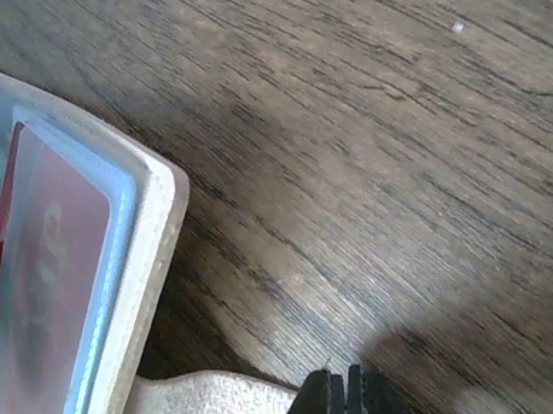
What distance is the surface at [181, 127] from the camera at?

120 mm

Does the surface at [290, 372] or the surface at [491, 381] sit farther from the camera?

the surface at [290, 372]

The surface at [511, 14] — depth?

82 mm

How far away from the viewer does the surface at [448, 393] sit?

89 mm

What's the camera's distance to the surface at [478, 261]?

86 mm

Could you check if the surface at [489, 107] is closer to the camera than 40 mm?

no

In the actual world, the surface at [489, 107] is how far from the surface at [290, 372]?

61 mm

